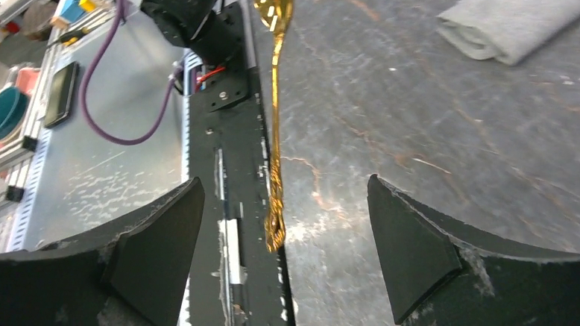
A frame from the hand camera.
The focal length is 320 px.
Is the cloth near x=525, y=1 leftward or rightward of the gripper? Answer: right
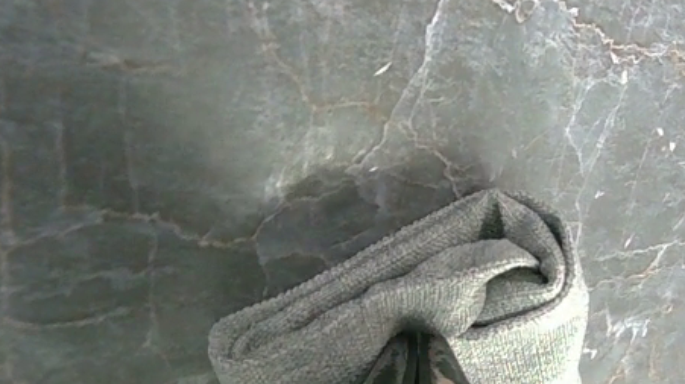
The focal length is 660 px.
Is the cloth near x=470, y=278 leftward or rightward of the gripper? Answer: right
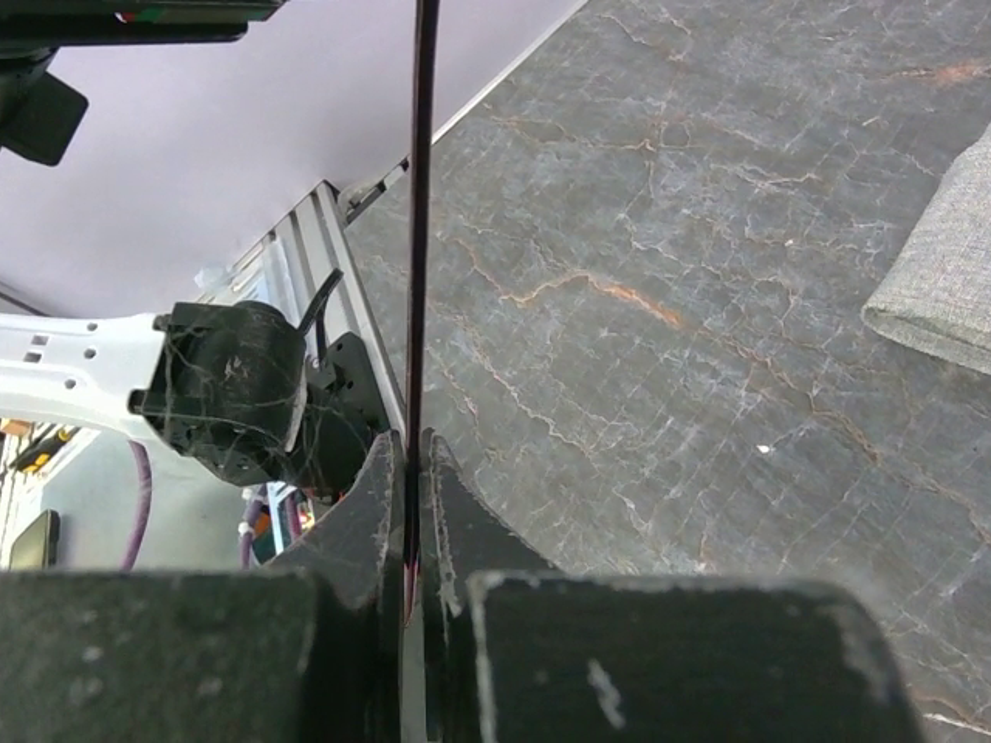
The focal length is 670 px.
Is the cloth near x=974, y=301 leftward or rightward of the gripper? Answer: right
